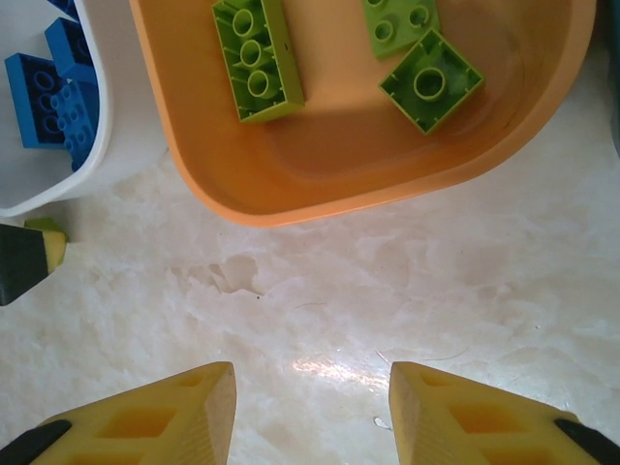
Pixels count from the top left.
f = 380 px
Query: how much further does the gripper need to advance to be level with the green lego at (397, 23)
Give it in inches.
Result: Approx. 5.1 in.
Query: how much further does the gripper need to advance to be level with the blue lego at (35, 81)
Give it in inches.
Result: Approx. 9.0 in.
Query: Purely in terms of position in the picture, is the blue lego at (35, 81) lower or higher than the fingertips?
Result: Higher.
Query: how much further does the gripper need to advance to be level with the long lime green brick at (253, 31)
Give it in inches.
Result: Approx. 6.0 in.
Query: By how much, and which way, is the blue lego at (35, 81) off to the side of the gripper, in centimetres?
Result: 20.0 cm left.
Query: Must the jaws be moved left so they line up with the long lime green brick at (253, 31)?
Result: Yes.
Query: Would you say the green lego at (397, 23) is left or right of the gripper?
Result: Right.
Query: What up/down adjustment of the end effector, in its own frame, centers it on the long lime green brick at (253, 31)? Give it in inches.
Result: 3.3 in up.
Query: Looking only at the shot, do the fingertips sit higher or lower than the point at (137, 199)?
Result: Lower.
